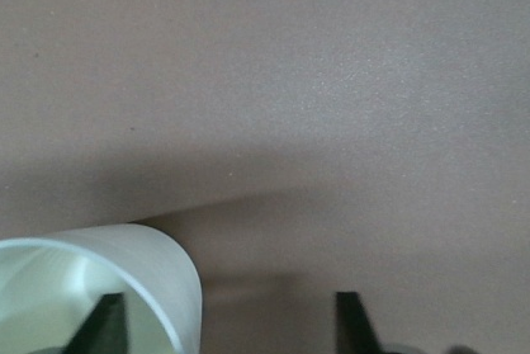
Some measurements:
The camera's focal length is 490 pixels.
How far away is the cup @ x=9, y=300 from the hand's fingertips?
about 2.7 in
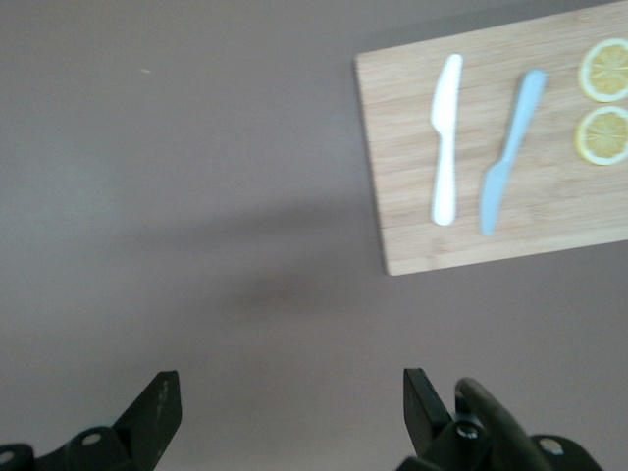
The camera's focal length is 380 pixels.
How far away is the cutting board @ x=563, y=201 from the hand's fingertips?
about 14.9 in
